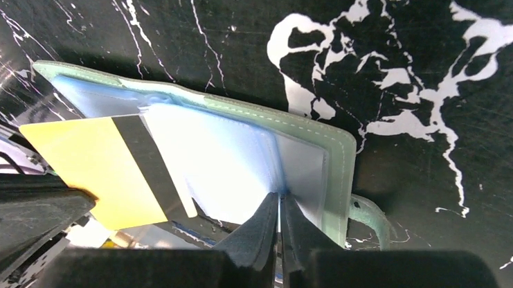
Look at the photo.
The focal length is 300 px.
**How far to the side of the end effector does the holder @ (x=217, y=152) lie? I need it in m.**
left by 0.027 meters

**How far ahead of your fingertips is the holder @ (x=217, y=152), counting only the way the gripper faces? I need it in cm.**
roughly 0.6 centimeters

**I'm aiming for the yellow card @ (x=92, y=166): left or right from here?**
left

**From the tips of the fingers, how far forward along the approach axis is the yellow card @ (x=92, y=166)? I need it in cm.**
roughly 0.7 centimeters

